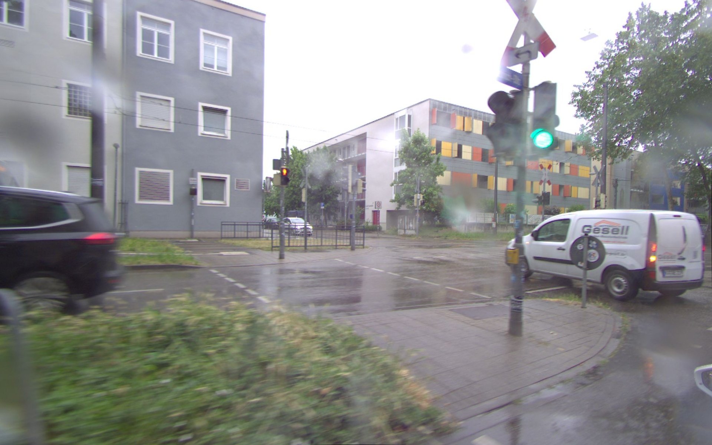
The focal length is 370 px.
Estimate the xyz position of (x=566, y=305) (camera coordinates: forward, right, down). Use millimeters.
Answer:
(6399, 3637, 1345)

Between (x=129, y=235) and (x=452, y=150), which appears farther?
(x=452, y=150)

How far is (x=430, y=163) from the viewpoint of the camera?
101 feet

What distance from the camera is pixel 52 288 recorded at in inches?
181

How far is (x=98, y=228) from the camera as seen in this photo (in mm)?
4917

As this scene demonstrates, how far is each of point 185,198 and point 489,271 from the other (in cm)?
1705

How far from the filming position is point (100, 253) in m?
4.85

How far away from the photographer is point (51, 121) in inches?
683

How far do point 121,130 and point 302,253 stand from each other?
514 inches

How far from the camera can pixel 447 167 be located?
3675 cm

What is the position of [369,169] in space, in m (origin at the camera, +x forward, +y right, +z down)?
(44.06, 1.24, -6.46)

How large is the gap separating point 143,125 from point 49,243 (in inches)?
683

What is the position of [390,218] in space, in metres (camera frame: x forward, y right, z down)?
(41.67, 3.60, -0.67)

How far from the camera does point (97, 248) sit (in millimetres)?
4849

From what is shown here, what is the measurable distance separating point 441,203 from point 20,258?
29280 mm

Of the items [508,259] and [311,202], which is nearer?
[508,259]

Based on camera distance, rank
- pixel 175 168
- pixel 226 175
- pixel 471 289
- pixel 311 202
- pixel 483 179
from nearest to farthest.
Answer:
pixel 471 289 < pixel 175 168 < pixel 226 175 < pixel 483 179 < pixel 311 202

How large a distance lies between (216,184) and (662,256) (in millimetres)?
20409

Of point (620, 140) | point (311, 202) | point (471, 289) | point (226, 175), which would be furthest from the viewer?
point (311, 202)

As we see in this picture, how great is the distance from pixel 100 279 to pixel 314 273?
4.59 metres

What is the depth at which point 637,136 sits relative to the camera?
2796cm

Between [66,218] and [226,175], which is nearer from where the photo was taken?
[66,218]

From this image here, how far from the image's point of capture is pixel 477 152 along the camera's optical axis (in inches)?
1531
